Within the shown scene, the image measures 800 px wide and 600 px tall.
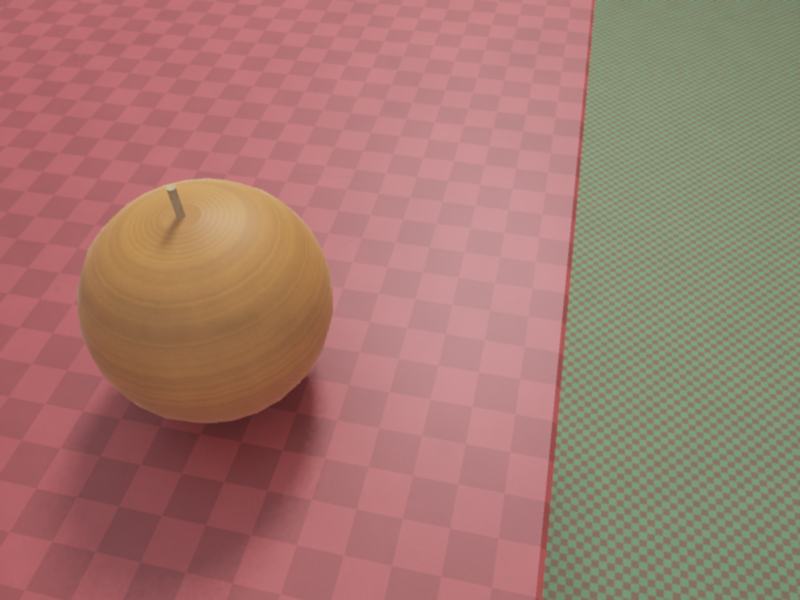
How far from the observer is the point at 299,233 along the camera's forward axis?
0.20 meters

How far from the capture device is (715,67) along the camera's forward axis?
1.86 m

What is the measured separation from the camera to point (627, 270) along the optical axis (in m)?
1.38

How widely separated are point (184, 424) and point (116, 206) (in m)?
0.12

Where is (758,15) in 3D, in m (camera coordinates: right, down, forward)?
(1.055, -0.837, 2.037)

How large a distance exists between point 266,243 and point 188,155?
0.507ft

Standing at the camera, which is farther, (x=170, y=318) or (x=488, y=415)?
(x=488, y=415)

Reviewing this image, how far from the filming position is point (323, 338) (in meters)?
0.21

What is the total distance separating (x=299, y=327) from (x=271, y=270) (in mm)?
18

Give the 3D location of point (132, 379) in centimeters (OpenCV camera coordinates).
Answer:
(-7.3, 2.2, 18.8)

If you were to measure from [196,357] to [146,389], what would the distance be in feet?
0.06

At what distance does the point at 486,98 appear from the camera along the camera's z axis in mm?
346

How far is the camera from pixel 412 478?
0.697ft

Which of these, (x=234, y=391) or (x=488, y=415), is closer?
(x=234, y=391)

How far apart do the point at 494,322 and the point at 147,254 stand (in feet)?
0.41

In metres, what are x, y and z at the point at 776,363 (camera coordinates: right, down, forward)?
(0.666, 0.112, 1.225)

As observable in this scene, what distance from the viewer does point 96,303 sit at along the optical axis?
0.19m

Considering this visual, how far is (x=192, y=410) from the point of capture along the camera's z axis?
0.19 metres

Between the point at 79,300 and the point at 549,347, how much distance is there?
0.15 metres

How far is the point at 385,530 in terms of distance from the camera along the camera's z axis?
0.20 metres
